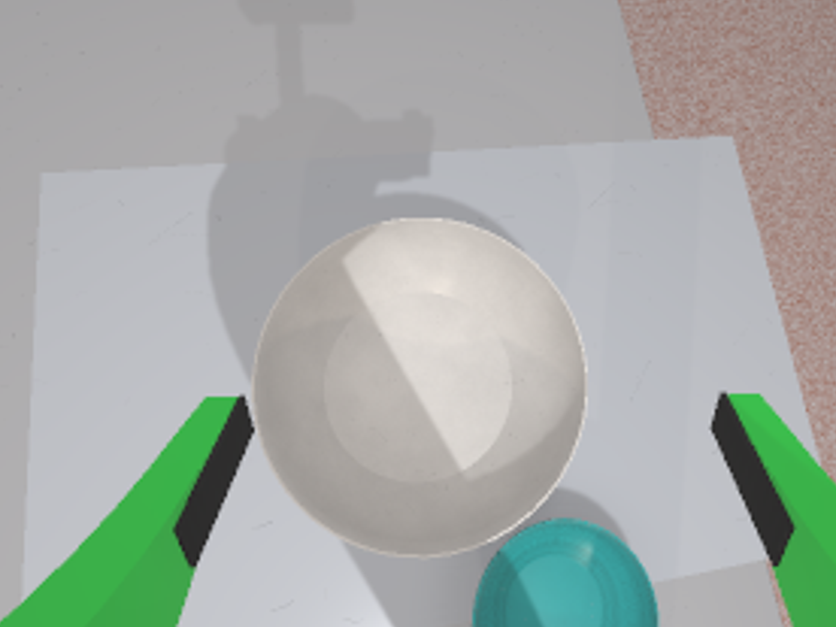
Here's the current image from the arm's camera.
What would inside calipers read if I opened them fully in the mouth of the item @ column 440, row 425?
9 inches
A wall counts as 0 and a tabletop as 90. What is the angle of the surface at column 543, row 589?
90°
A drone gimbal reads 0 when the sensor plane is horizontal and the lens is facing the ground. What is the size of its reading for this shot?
12°
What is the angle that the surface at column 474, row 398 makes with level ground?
0°
